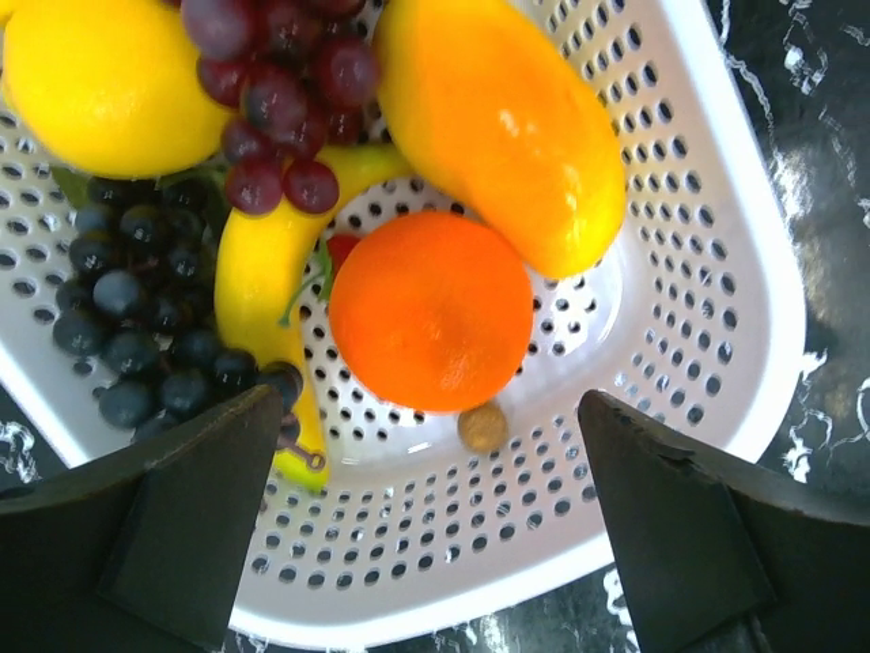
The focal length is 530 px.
<question>If air were blown at the banana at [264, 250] from the photo's middle outward, which way would the banana be pushed, right or left?</question>
<answer>left</answer>
<question>If this photo were flipped left-to-right, would the banana be to the right or left of the orange-yellow fruit at [430, 302]?</question>
<answer>right</answer>
